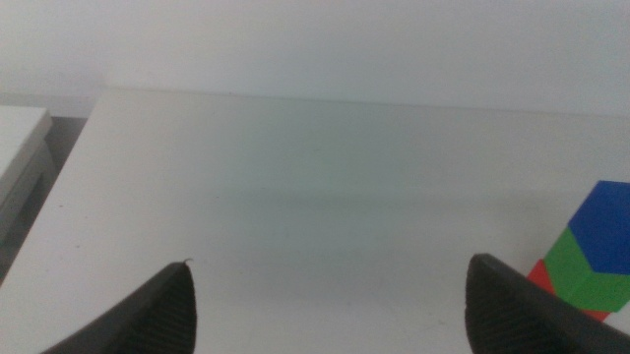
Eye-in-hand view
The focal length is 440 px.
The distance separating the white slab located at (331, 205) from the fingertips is 37.4 cm.
